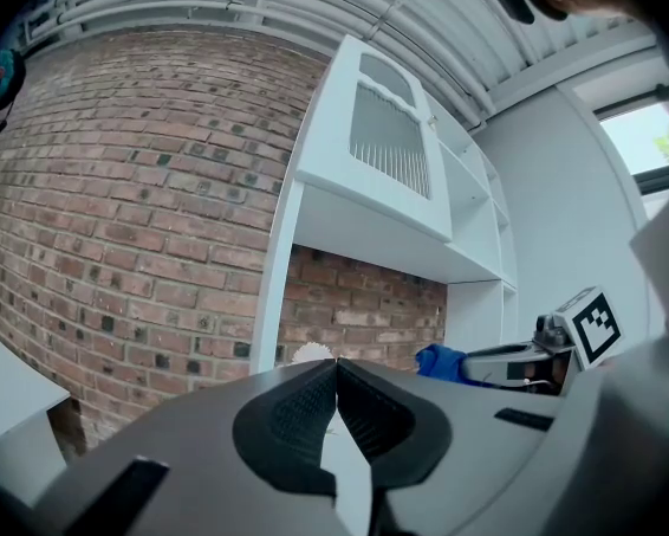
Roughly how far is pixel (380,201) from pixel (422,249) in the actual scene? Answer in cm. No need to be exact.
around 19 centimetres

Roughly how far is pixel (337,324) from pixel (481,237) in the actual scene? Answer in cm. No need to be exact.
around 62 centimetres

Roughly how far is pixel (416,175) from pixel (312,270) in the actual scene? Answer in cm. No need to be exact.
around 36 centimetres

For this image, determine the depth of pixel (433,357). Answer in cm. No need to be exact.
around 20 centimetres

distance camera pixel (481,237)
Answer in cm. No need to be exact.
around 56 centimetres

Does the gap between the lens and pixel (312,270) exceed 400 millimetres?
yep

